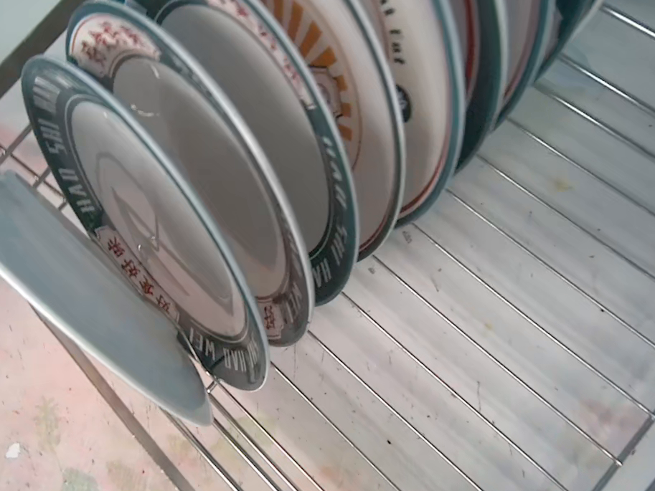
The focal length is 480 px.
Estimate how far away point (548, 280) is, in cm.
31.0
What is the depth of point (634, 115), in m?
0.323
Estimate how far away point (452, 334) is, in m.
0.313
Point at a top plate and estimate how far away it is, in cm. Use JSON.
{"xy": [122, 49], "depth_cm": 21.2}
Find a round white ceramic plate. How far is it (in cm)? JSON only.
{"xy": [74, 120], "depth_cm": 23.4}
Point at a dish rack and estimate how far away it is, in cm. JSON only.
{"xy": [538, 338], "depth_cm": 30.4}
